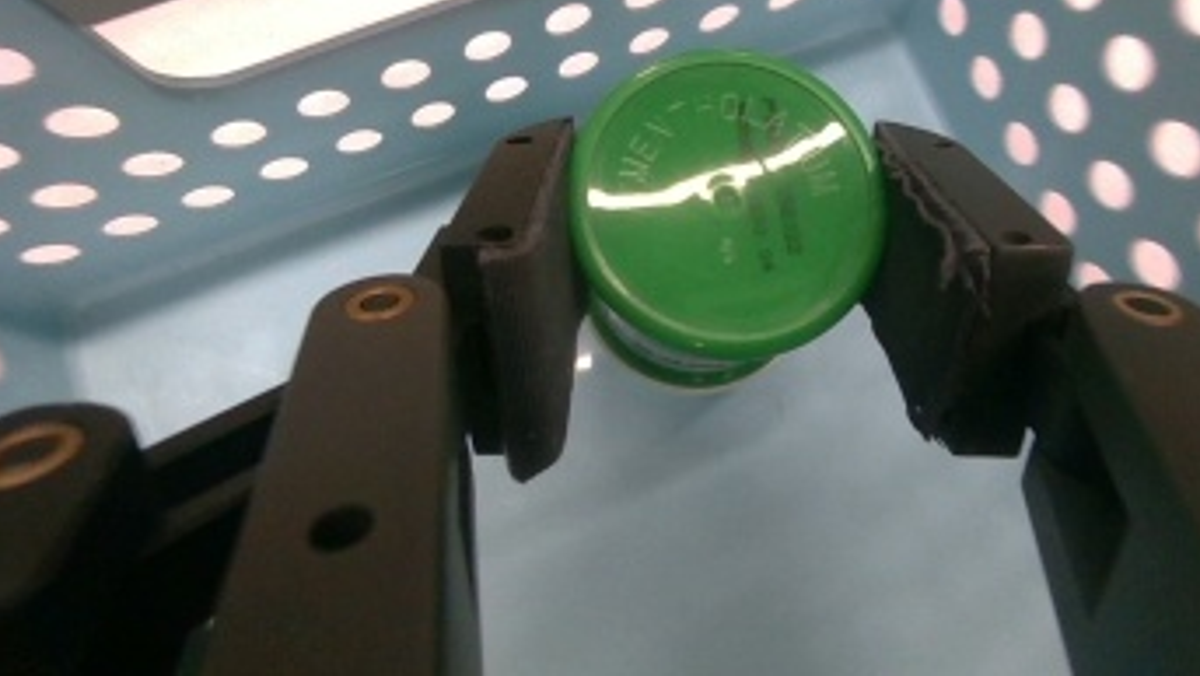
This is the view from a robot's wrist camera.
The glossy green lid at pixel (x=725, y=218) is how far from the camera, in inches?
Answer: 3.5 in
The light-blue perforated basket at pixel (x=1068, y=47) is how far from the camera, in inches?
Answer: 5.0 in
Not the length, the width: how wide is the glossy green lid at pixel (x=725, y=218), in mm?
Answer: 38 mm
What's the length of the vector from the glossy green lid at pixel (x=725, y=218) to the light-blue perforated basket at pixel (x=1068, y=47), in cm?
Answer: 7.6 cm
